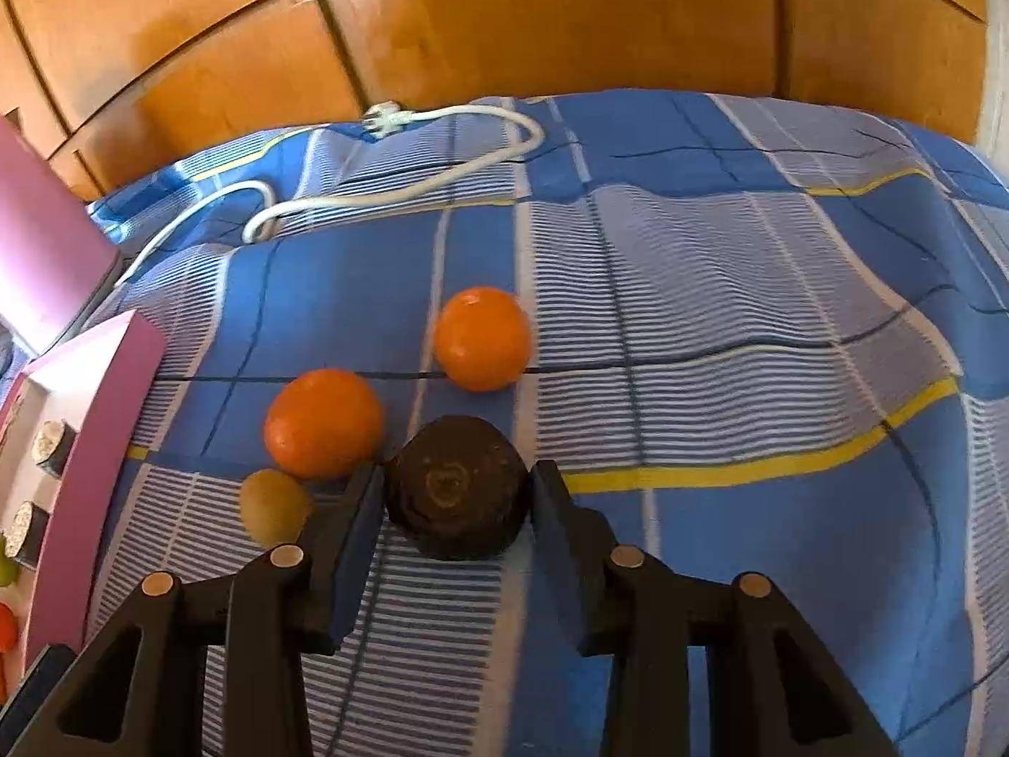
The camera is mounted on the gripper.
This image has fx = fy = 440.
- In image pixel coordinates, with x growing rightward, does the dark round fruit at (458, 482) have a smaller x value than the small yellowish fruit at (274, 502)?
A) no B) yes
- A
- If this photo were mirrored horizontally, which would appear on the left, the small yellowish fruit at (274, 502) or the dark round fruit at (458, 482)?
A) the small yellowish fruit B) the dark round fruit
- B
